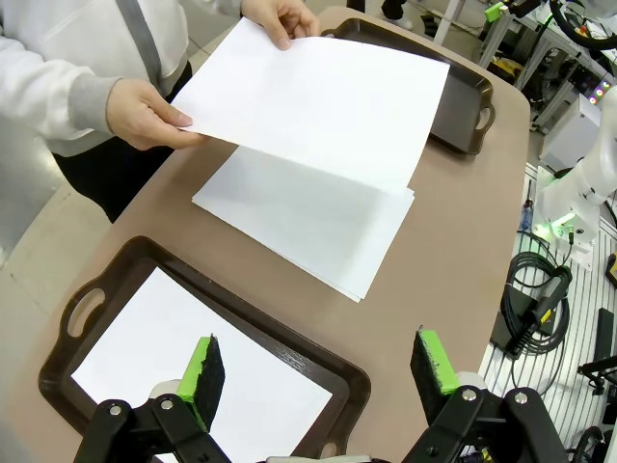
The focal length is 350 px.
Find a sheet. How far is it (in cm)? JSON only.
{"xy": [331, 224], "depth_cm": 52.7}
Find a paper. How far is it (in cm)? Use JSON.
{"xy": [343, 108], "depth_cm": 36.0}
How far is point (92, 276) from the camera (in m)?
0.448
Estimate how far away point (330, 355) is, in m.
0.420
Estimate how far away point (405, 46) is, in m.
0.732
